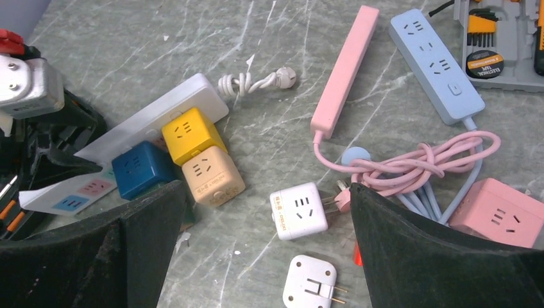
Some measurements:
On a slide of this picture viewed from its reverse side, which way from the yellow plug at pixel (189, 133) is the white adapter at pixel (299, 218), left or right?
Left.
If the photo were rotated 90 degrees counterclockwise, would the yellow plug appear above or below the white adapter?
Below.
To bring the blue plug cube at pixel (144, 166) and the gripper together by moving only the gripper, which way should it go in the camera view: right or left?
Left.
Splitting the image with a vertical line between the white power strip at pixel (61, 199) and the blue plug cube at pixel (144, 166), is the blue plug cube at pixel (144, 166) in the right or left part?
Right.
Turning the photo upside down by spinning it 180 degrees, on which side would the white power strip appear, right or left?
Right.
